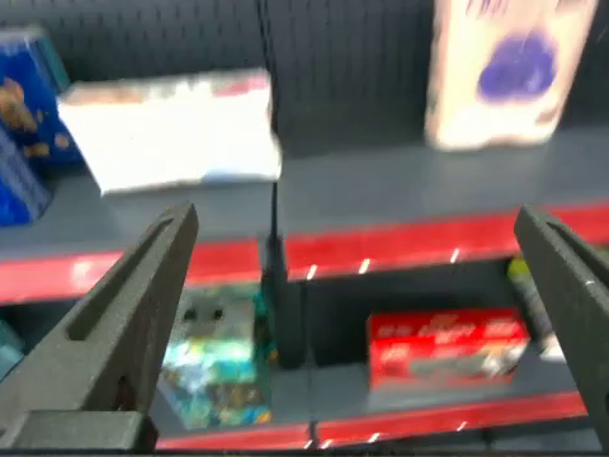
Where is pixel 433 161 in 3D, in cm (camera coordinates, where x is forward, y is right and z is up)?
(47.8, 15.1, 7.8)

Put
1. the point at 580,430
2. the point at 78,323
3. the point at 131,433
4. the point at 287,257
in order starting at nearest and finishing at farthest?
the point at 131,433 < the point at 78,323 < the point at 287,257 < the point at 580,430

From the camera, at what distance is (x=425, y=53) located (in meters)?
0.599

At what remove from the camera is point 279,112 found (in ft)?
2.035

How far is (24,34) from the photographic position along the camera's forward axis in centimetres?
47.2

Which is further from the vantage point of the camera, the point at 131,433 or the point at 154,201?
the point at 154,201

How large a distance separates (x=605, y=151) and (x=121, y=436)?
1.840 feet

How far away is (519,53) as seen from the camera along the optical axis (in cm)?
42.0

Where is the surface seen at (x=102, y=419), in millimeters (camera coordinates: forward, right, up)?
(65, -31, -30)

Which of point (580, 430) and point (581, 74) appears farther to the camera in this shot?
point (580, 430)

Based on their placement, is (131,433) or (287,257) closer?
(131,433)

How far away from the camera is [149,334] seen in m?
0.094

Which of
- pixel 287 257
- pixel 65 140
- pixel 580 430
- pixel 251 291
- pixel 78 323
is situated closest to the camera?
pixel 78 323

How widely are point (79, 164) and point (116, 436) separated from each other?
58.0cm

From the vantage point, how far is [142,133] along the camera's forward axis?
1.450 ft

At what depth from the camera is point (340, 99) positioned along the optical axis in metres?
0.631

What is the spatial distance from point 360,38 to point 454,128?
21.4cm

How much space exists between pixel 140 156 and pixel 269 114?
148 mm

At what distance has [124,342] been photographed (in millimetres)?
82

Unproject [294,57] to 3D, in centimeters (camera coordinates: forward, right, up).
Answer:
(60.9, -1.4, 24.9)

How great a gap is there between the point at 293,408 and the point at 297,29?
0.609 m

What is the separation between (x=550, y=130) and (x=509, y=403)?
1.541 ft

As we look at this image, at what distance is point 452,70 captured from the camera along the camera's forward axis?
0.439m
